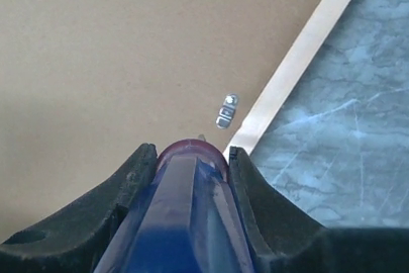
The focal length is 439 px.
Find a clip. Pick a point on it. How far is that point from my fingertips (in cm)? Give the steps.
Where the fingertips would meet: at (193, 154), depth ≈ 14.9 cm
Clip: at (227, 111), depth ≈ 28.0 cm
Ahead = object depth - fingertip depth = 28.0 - 14.9 = 13.1 cm
Right of the fingertips ≈ 1.7 cm
Down from the fingertips ≈ -1.1 cm
Distance = sqrt(ahead^2 + right^2 + down^2) = sqrt(13.1^2 + 1.7^2 + (-1.1)^2) = 13.3 cm
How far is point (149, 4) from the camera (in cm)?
28.6
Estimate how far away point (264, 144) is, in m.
0.29
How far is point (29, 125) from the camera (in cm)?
30.3
